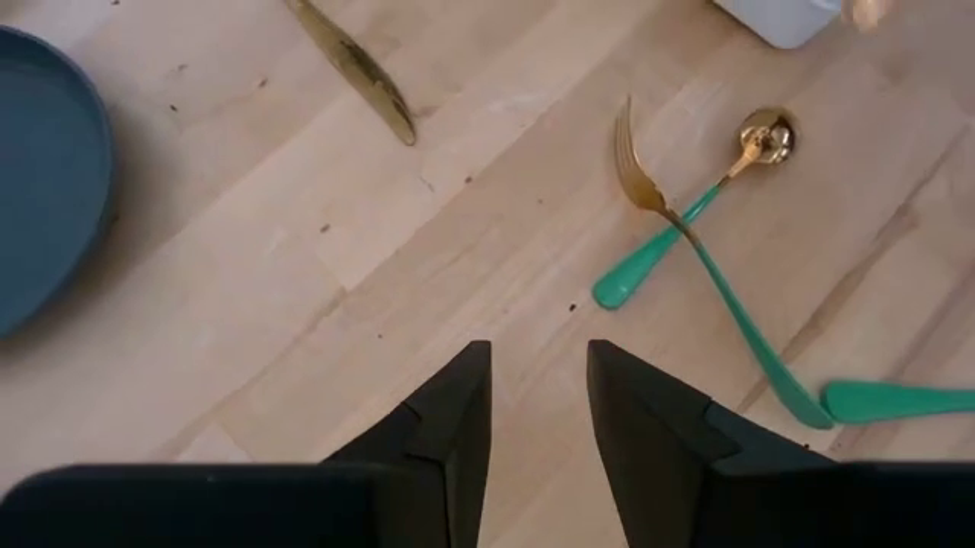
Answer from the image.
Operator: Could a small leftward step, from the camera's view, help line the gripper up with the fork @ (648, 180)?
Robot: no
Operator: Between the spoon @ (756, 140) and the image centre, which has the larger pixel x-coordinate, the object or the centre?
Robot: the object
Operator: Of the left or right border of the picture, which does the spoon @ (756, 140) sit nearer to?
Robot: right
